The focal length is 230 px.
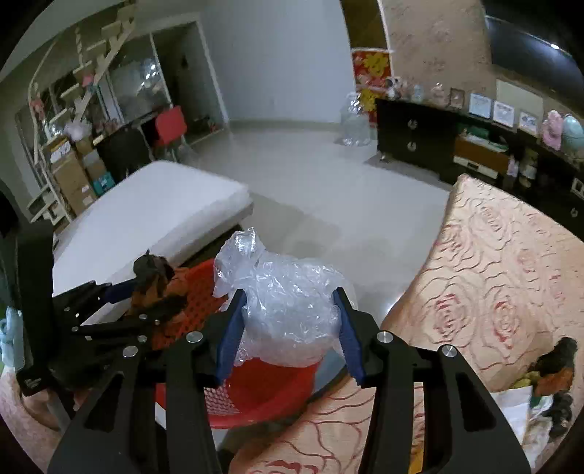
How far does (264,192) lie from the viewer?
134.9 cm

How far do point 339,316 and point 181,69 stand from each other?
505.1 cm

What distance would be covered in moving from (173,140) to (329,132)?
1568 millimetres

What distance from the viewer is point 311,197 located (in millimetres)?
1196

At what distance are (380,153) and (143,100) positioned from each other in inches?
125.88

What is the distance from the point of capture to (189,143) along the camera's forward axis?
316.1 cm

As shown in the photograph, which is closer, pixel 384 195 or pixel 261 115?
pixel 384 195

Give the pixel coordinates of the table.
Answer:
(493, 292)

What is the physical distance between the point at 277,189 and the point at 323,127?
1.160m

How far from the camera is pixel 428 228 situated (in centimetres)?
85.9

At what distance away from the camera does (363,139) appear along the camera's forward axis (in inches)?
63.56

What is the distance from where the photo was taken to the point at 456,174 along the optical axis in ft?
3.292

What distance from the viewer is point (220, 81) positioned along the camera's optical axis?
269.9cm

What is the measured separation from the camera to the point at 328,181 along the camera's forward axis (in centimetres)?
128.7

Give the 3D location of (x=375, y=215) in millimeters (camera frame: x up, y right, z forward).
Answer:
(117, 393, 987)

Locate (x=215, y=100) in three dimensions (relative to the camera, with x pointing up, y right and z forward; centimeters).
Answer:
(231.0, -121.7, 304.0)

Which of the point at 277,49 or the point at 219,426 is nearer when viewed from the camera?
the point at 219,426
